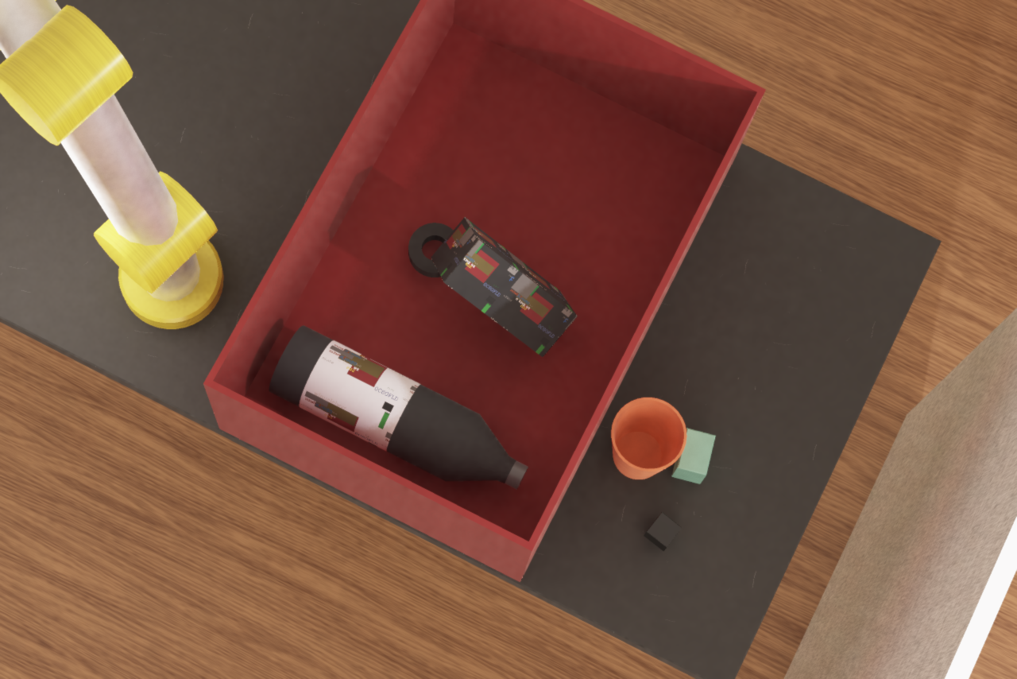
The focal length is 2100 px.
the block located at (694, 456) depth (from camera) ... 2.46 meters
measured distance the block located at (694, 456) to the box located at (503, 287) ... 0.30 meters
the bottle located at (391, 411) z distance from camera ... 2.41 meters
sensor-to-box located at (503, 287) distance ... 2.41 meters
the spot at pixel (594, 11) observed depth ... 2.42 meters
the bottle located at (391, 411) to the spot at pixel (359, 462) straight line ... 0.16 meters
